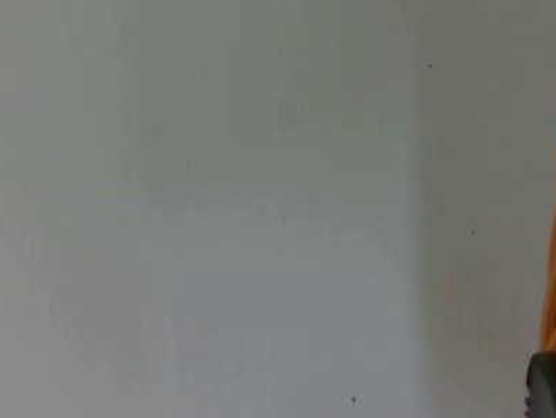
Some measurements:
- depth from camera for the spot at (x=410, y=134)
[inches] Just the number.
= 10.6
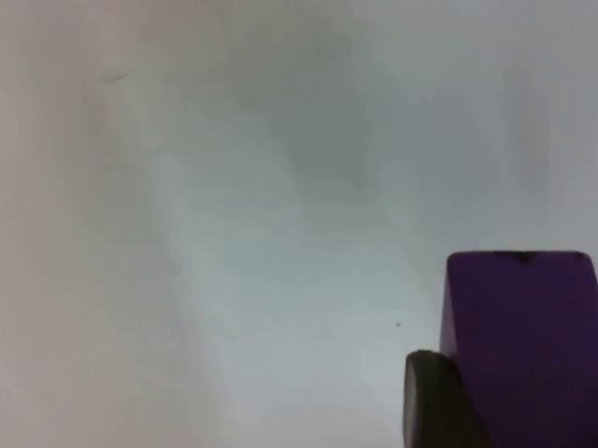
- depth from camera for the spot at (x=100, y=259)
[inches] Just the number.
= 8.8
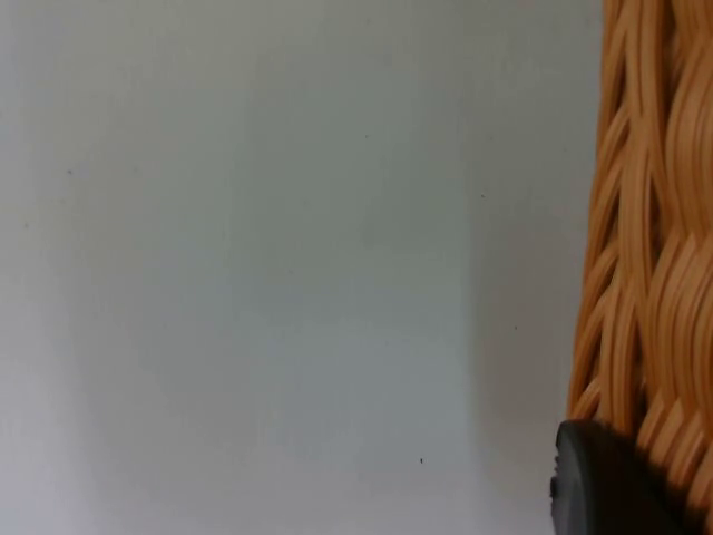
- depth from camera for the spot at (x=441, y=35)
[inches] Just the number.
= 10.0
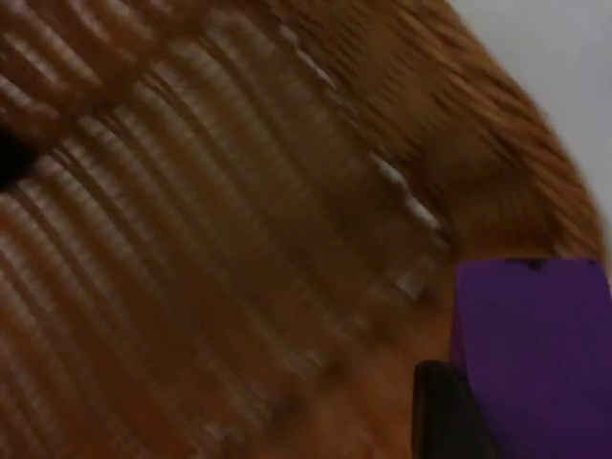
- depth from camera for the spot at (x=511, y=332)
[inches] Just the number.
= 4.2
